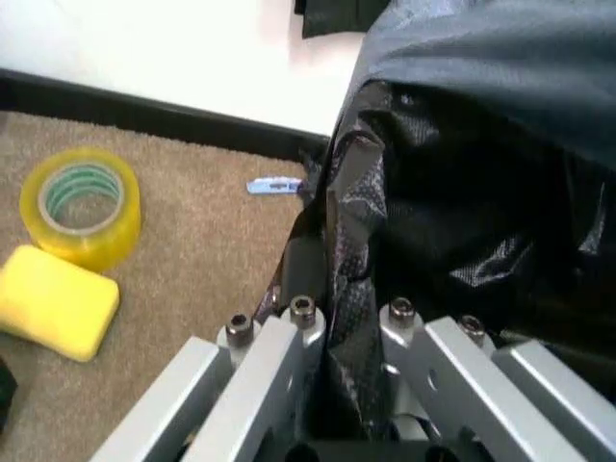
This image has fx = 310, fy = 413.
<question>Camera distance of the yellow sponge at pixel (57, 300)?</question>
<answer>About 33.7 centimeters.</answer>
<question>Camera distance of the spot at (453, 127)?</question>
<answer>About 12.1 centimeters.</answer>
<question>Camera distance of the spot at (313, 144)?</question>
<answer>About 54.6 centimeters.</answer>
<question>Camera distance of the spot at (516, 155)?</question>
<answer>About 13.1 centimeters.</answer>
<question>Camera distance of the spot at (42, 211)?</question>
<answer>About 35.9 centimeters.</answer>
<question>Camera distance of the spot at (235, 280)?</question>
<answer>About 44.5 centimeters.</answer>
